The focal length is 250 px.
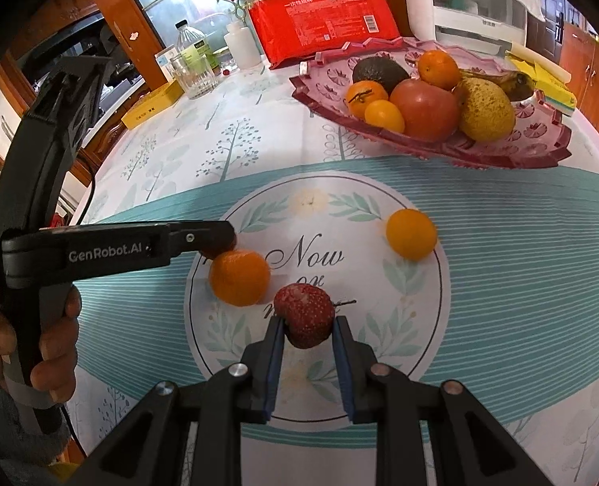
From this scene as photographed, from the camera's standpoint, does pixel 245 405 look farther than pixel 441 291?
No

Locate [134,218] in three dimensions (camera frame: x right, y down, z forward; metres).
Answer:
(-0.221, -0.037, 0.275)

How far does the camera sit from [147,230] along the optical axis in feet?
0.290

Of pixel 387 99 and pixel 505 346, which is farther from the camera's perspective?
pixel 387 99

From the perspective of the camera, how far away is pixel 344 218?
18.7 centimetres

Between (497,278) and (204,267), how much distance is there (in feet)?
0.764

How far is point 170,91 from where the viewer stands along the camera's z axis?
0.470 m

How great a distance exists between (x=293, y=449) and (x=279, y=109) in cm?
36.6

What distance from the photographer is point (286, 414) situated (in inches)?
5.00

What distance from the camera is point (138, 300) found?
205mm

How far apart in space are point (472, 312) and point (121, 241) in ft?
0.639

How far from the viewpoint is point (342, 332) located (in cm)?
9.9

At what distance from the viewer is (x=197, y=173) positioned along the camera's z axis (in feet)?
0.901

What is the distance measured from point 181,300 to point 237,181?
129 mm

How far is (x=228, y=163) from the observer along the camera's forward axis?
0.265 metres

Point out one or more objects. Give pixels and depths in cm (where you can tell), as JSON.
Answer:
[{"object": "pink glass fruit tray", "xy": [539, 143]}, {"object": "speckled red fruit", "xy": [304, 319], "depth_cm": 10.8}, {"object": "tablecloth", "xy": [507, 239], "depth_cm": 14.0}]

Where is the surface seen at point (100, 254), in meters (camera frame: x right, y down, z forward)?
(-0.074, 0.003, 0.069)

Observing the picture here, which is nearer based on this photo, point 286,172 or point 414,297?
point 414,297
